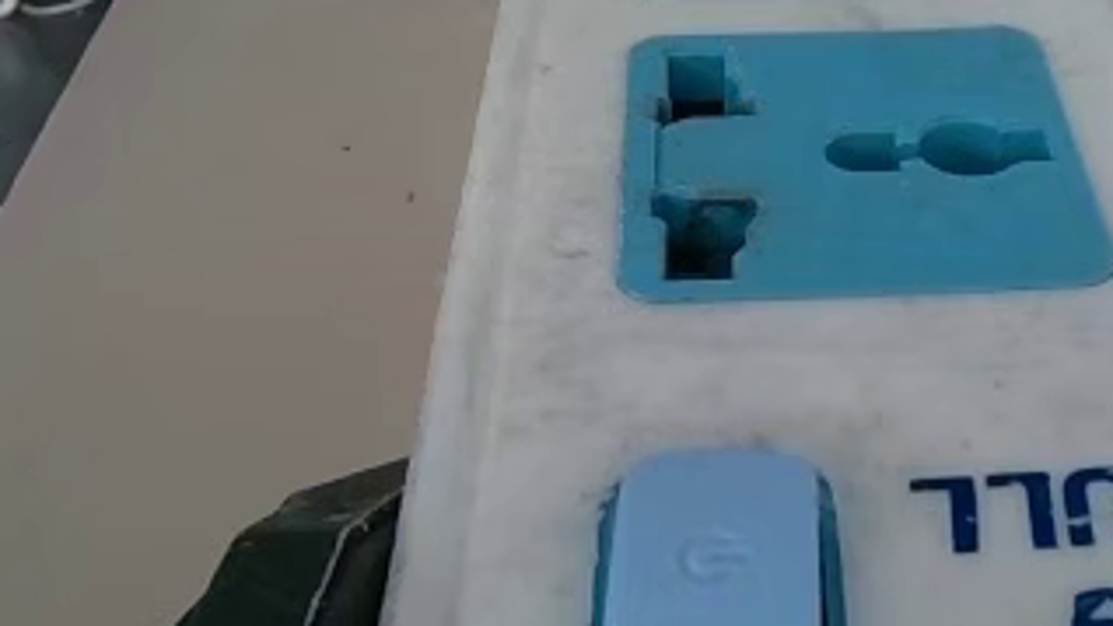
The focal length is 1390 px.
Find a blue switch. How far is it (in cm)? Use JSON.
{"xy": [712, 589], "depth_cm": 6.6}
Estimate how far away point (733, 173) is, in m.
0.095
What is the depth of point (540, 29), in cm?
11.0
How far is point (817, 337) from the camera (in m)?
0.083
